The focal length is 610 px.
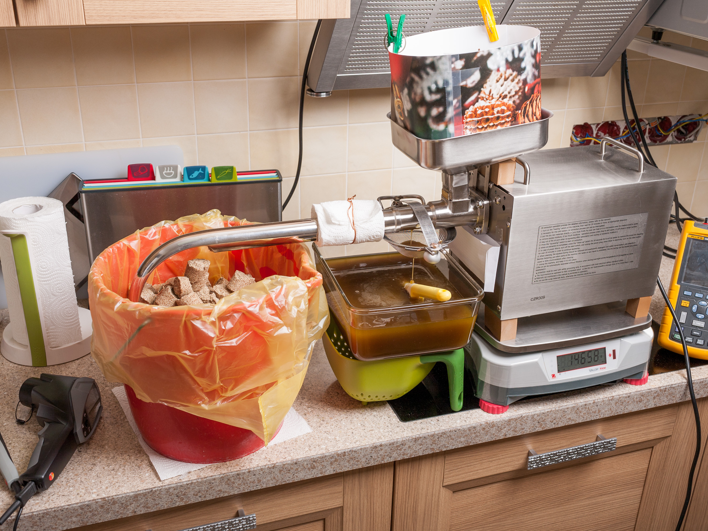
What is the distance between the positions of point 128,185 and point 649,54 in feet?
4.03

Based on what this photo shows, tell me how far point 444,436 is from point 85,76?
0.98 m

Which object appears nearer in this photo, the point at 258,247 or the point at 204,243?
the point at 204,243

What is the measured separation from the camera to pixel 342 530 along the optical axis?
1.02 m

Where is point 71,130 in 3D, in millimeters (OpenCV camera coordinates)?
(-585, -278, 1265)

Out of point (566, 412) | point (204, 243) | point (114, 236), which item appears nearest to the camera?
point (204, 243)

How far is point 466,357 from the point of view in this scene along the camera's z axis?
1.08 metres

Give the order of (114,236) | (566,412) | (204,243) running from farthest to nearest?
(114,236) > (566,412) > (204,243)

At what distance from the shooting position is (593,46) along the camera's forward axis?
1.43m

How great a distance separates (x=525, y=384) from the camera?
1006 millimetres

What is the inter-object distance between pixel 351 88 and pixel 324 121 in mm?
113

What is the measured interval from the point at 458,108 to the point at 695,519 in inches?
41.9

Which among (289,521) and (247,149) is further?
(247,149)

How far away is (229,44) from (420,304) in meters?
0.72

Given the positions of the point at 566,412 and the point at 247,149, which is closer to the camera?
the point at 566,412

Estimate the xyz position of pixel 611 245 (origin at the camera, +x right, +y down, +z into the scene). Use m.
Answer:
(0.42, -0.03, 0.98)

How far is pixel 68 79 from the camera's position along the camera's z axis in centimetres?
123

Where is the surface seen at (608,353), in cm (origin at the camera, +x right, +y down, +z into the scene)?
(44, 15, 104)

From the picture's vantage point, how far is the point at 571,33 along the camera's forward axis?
1369 millimetres

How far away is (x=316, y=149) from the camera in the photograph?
143cm

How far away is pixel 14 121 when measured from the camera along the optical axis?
1.23 m

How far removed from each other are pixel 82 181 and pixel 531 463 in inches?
40.8

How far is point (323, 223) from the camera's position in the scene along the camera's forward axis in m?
0.89
